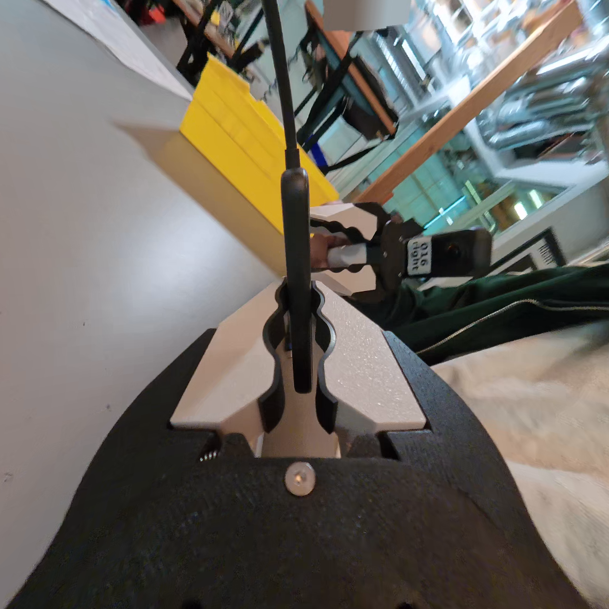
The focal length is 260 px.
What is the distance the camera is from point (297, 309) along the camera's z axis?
0.406 ft

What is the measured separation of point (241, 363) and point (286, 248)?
0.177 ft

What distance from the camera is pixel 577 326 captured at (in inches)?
11.22

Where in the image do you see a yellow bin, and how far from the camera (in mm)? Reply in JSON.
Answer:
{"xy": [243, 138], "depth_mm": 371}

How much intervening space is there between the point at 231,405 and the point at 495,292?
42.9 cm

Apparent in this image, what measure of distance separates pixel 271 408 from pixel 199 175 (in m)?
0.364

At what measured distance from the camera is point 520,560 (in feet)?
0.140

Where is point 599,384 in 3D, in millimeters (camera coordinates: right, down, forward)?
(257, 70, 223)

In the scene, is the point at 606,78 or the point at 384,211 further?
the point at 606,78

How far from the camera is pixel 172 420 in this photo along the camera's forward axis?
6.4 centimetres

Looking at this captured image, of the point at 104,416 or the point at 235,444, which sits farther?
the point at 104,416

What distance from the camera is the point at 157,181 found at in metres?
0.261

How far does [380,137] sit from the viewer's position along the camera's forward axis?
1.651 meters

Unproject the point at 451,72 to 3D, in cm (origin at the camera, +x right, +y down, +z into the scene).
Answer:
(207.5, -326.3, 359.8)

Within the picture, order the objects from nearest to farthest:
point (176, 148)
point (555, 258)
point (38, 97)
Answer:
point (38, 97)
point (176, 148)
point (555, 258)

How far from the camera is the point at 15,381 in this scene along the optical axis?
0.334 feet

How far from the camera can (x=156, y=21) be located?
2.753 meters

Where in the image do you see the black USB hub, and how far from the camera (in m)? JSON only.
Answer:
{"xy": [296, 263], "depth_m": 0.113}

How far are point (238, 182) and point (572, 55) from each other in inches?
116.45
